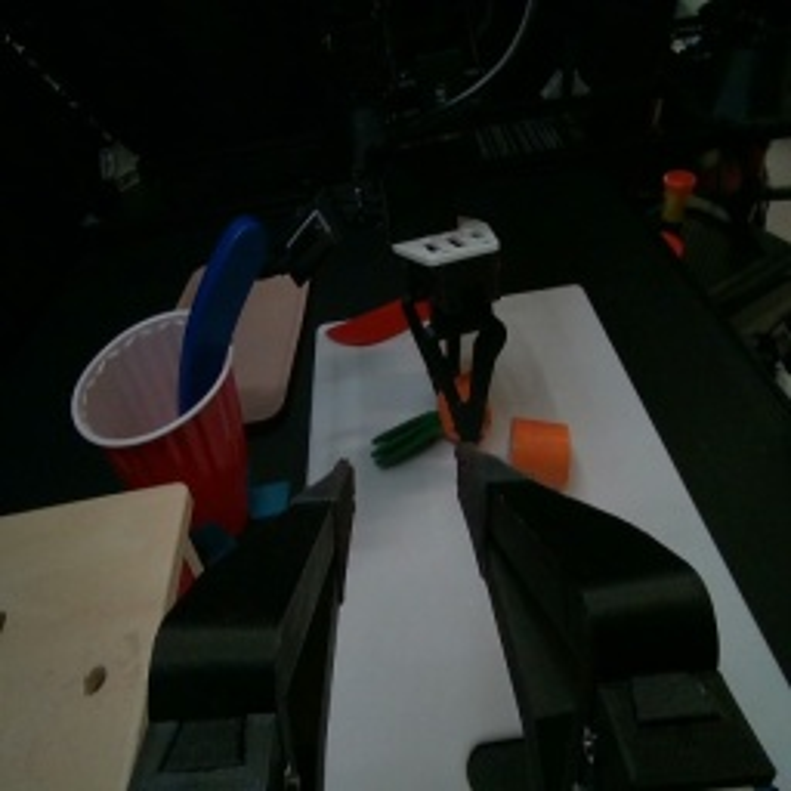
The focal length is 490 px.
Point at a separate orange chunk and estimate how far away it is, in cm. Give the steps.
Position in the image: (545, 449)
Edges: (510, 448), (574, 458)
Span in the image = √((574 - 510)² + (458 - 448)²) = 65 px
Real span ≈ 4.4 cm
Depth = focal length × real span / span in the image = 490 × 4.4 / 65 = 33.2 cm
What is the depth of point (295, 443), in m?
0.403
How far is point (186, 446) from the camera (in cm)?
27.6
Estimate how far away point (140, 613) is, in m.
0.197
